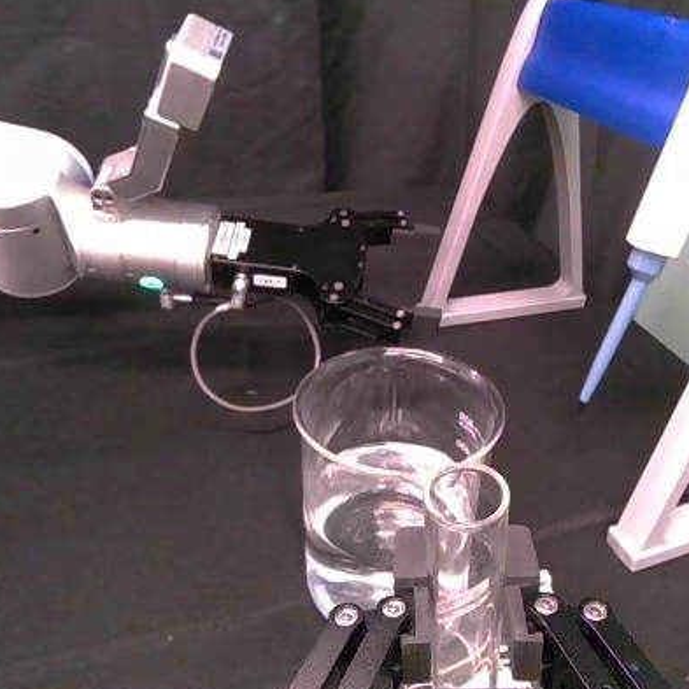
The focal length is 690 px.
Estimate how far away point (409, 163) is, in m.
0.92
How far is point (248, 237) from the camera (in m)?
0.45
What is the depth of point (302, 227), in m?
0.46
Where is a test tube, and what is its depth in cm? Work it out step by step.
Position in the image: (456, 560)
Endpoints: (430, 575), (504, 575)
Size in pixels = 504 - 430 = 74 px
Physical size: about 1.5 cm
Depth = focal length * physical size / size in pixels = 690 * 1.5 / 74 = 14.0 cm
